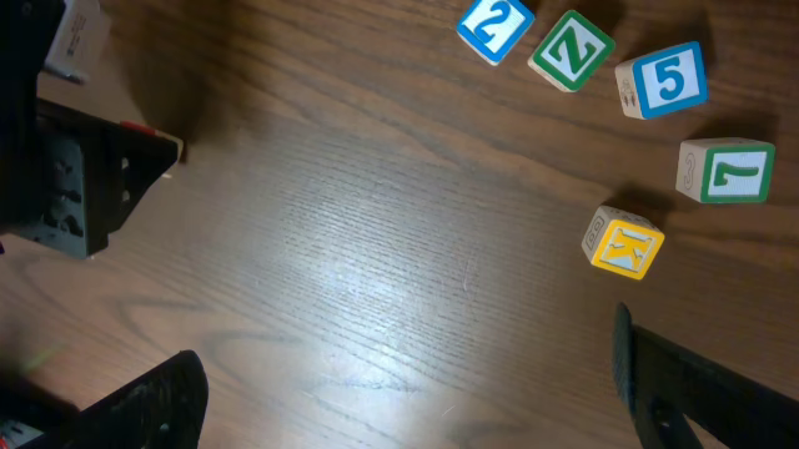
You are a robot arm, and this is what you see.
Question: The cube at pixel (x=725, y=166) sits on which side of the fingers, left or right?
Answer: right

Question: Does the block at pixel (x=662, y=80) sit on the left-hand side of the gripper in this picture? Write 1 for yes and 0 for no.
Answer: 0

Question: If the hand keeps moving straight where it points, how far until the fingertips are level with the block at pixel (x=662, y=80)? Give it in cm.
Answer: It's 14.1 centimetres.

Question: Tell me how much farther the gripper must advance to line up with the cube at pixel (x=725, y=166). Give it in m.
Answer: 0.128 metres ahead.

